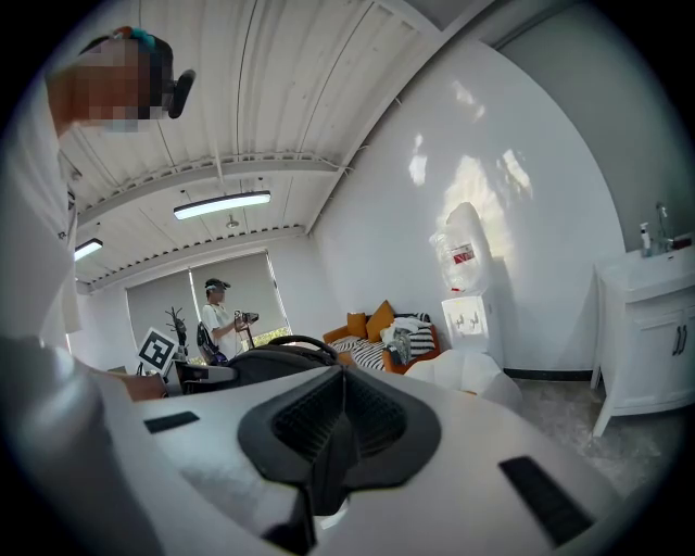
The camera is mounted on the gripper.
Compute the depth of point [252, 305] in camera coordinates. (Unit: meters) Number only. 2.995
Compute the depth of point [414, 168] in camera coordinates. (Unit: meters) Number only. 1.254
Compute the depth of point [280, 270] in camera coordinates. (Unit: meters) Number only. 3.231
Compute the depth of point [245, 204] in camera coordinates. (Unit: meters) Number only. 1.665
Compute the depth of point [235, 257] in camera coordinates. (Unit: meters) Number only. 2.987
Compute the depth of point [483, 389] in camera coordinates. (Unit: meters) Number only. 0.653
